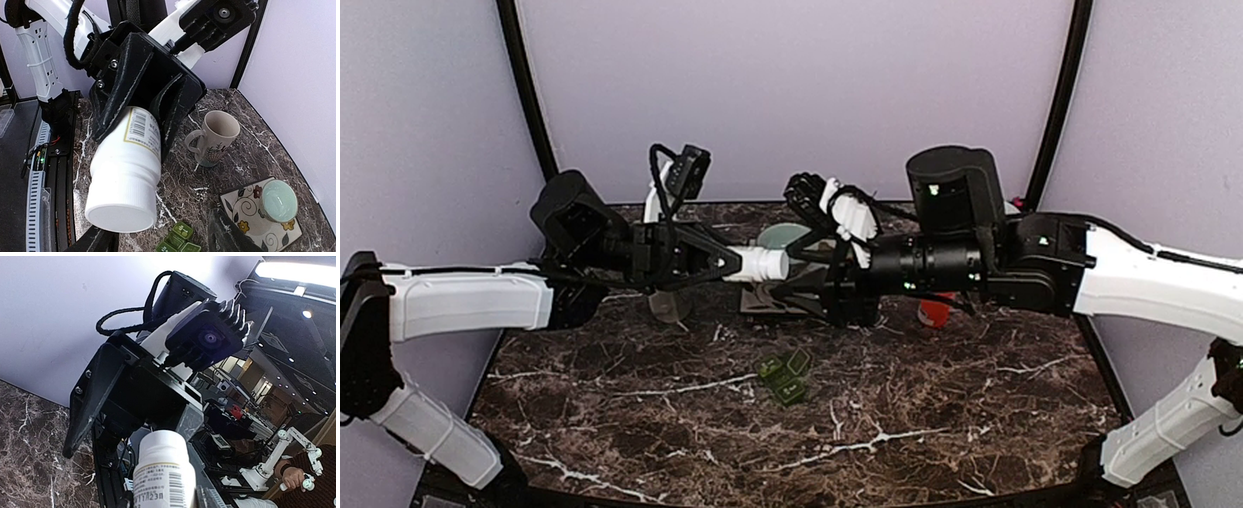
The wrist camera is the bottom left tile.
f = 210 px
What's the depth to the white bottle at pixel (163,484)? Roughly is fine.
82 millimetres.
Checking: how far is point (154,465) from my camera right now? Roughly is fine.
93 millimetres.
Estimate how far point (27,322) lies from the white bottle at pixel (163,484) in the physical scene. Roughly is fine.
715 millimetres.
Compute the depth of point (27,322) in camera coordinates. Roughly is fine.
568 millimetres.
How far into the scene is point (186,475), counting from the camera? Roughly is fine.
90 millimetres.
If you stretched a string from point (213,446) straight to point (154,465), how long would it be? Roughly is fine.
3188 millimetres.
depth from camera for point (289,289)
Roughly is fine.
537 millimetres.
Let me know the depth of point (325,352). Roughly is fine.
3482 millimetres.
